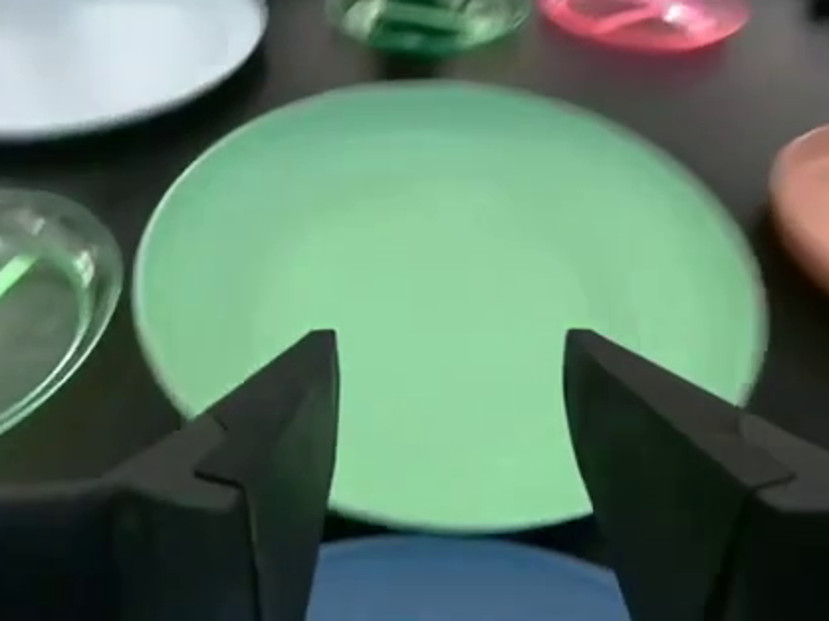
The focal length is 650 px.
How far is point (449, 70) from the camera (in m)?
0.455
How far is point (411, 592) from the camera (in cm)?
19.6
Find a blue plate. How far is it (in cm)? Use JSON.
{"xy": [469, 580], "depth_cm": 19.8}
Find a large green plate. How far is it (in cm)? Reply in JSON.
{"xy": [445, 264], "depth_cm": 30.3}
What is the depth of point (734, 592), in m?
0.062
